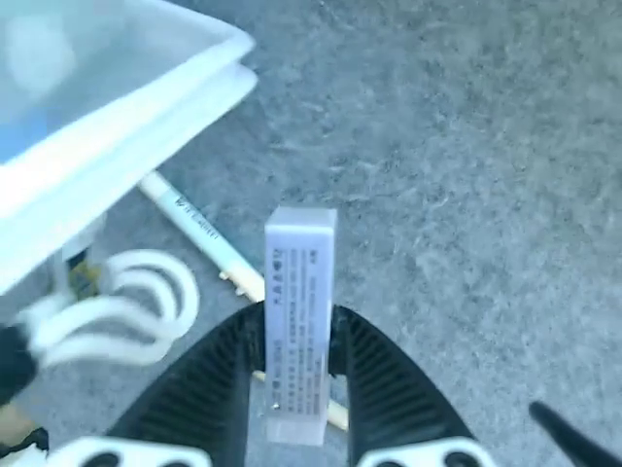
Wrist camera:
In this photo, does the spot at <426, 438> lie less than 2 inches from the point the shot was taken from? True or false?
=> False.
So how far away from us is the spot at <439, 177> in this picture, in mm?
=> 223
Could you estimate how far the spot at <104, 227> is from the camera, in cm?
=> 23
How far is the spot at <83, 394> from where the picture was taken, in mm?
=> 248
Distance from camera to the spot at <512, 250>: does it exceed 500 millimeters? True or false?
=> False.
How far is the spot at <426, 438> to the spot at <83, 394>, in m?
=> 0.23
